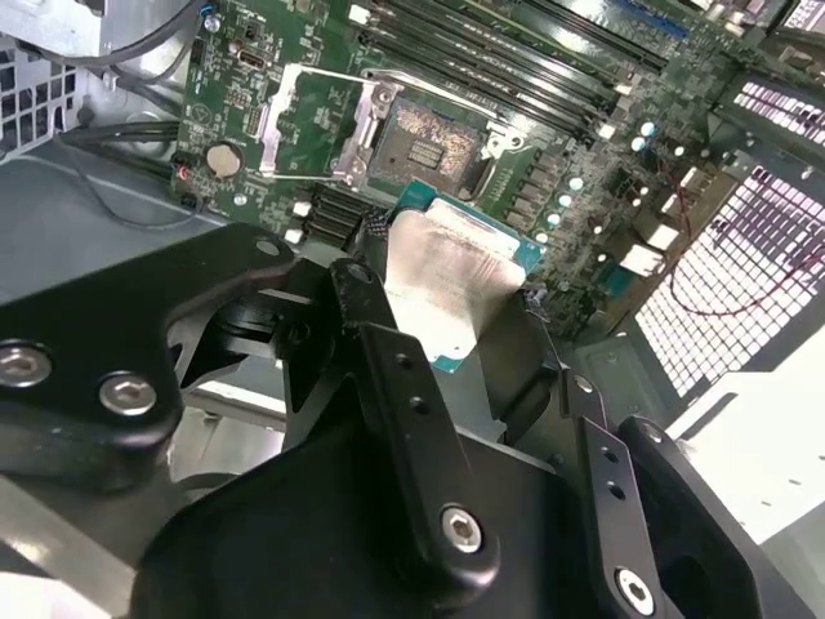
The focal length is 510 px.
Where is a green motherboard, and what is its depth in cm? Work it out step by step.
Position in the image: (554, 115)
Endpoints: (211, 28), (673, 187)
Span in the image = √((673 - 211)² + (187 - 28)²) = 489 px
Physical span ≈ 28.4 cm
Depth = focal length × physical span / span in the image = 510 × 28.4 / 489 = 29.6 cm
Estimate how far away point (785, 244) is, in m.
0.242
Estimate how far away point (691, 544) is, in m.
0.091
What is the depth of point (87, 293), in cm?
7.0
